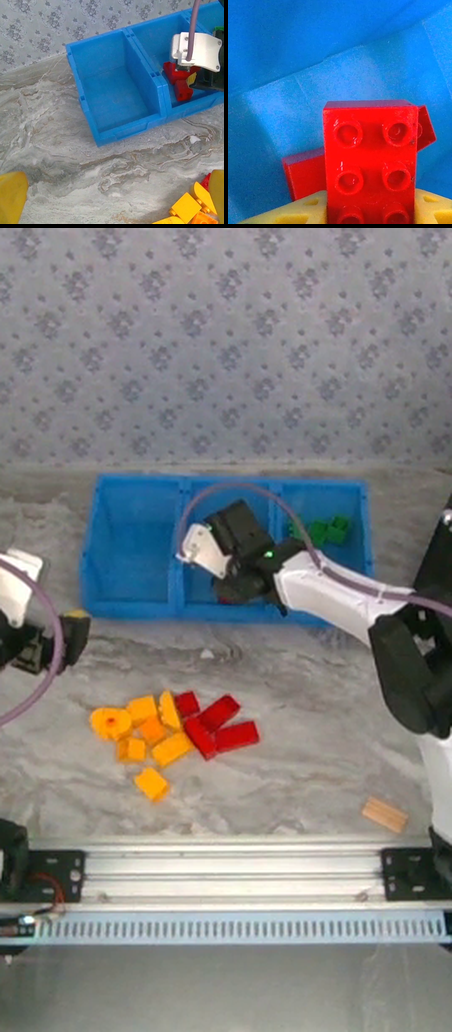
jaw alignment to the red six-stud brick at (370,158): left: 0.0 cm, up: 3.0 cm
